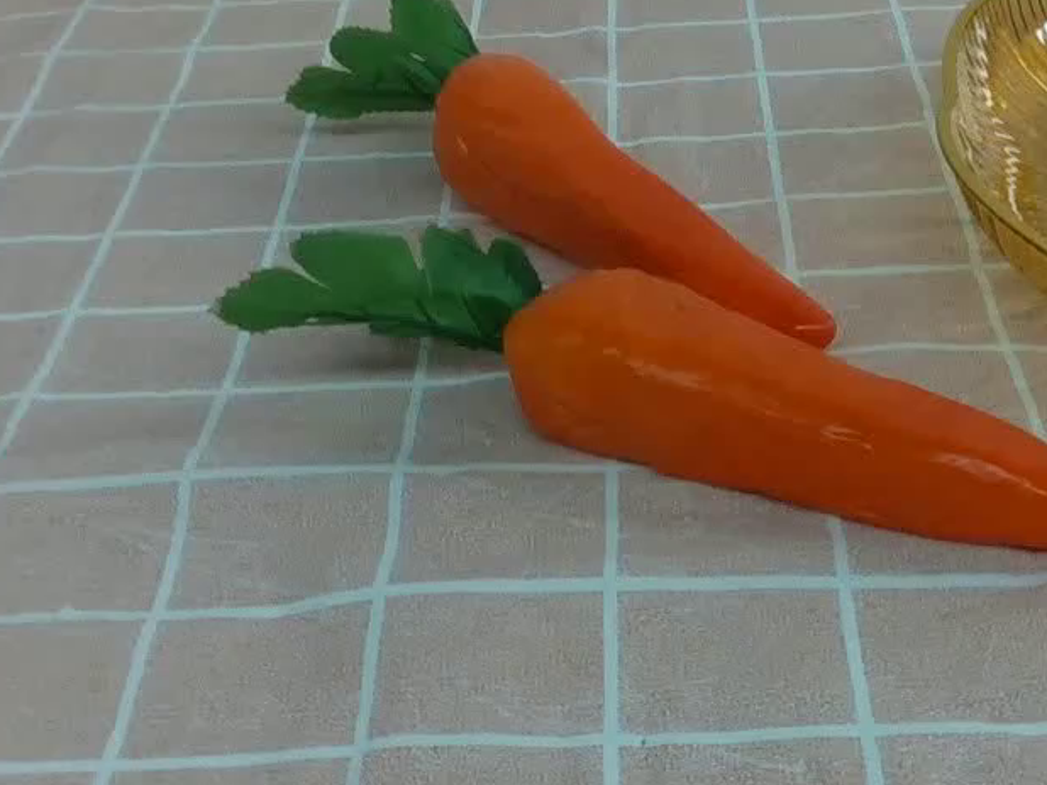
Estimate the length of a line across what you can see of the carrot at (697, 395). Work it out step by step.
Physical size ≈ 3.8 cm
Edges: (671, 475), (726, 311)
Size in the image = √((726 − 671)² + (475 − 311)²) = 173 px
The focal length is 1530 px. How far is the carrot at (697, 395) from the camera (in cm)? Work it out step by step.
Depth = focal length × physical size / size in the image = 1530 × 3.8 / 173 = 33.6 cm
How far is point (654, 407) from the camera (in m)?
0.329
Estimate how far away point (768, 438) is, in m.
0.323
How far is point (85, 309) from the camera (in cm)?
41.1
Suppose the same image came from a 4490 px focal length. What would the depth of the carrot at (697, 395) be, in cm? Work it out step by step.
Depth = focal length × physical size / size in the image = 4490 × 3.8 / 173 = 98.6 cm
